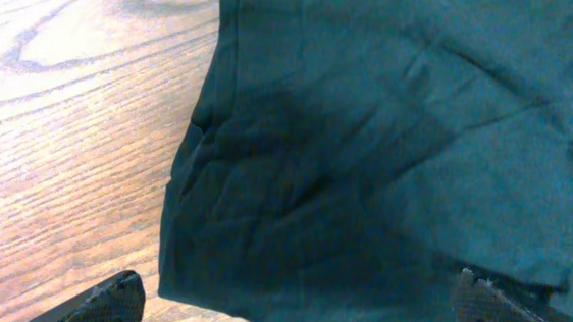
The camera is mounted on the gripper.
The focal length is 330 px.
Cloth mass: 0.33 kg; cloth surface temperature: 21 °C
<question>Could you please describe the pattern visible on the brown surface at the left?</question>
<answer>It has a streaky wood grain pattern.</answer>
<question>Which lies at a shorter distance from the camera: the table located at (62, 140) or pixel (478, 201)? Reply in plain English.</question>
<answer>It looks like pixel (478, 201) is nearer.</answer>
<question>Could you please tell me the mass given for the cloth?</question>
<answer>The cloth's mass is given as 0.33 kg.</answer>
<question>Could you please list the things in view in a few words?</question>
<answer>A dark green cloth, a wooden surface, and two dark gripper tips.</answer>
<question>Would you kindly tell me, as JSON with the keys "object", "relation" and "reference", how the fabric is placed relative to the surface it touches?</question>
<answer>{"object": "dark green cloth", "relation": "on", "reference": "wooden surface"}</answer>
